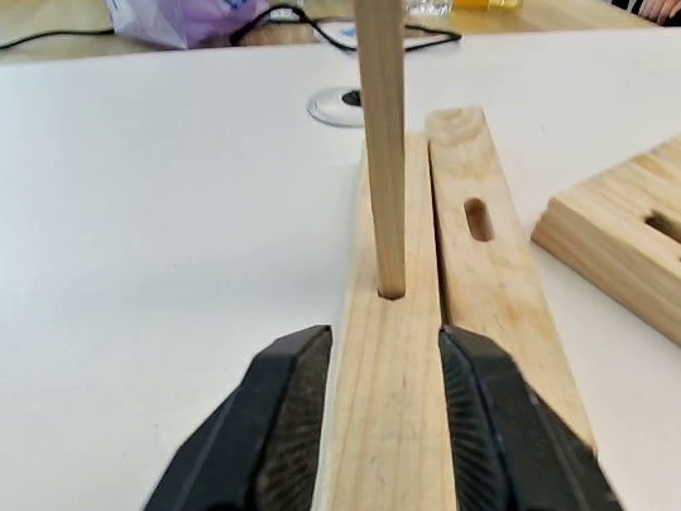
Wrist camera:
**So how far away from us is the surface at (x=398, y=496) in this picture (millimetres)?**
95 mm

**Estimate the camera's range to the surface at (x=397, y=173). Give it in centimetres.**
10.5 cm

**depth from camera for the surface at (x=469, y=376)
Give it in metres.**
0.066 m

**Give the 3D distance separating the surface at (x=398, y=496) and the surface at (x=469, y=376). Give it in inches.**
2.0 in

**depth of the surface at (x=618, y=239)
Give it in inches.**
6.1 in

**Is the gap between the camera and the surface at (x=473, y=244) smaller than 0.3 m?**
yep

